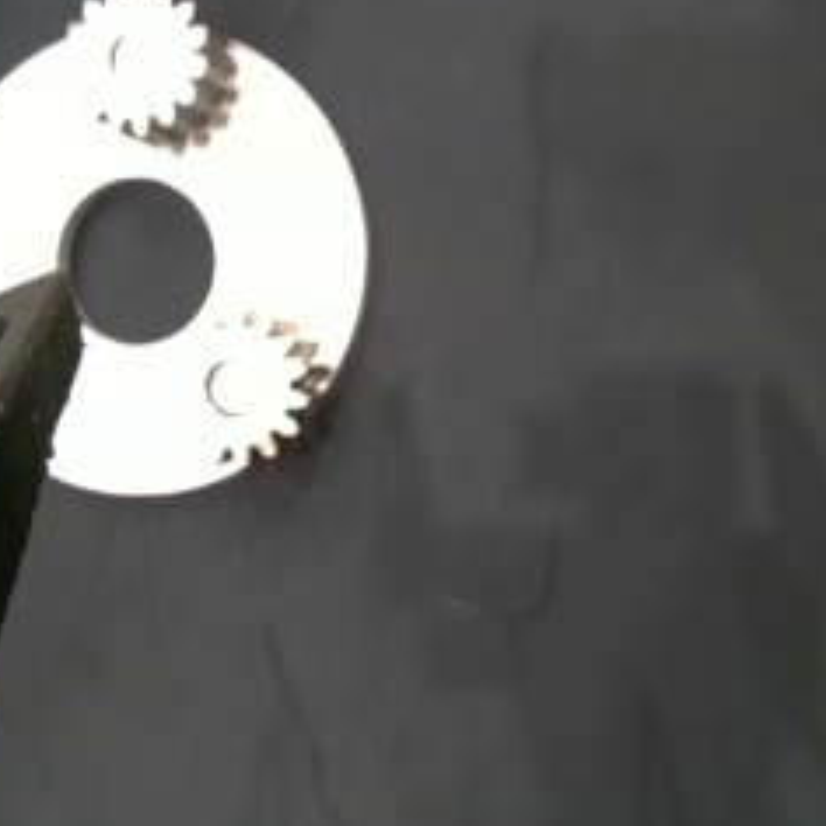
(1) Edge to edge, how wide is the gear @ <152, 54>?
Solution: 45 millimeters.
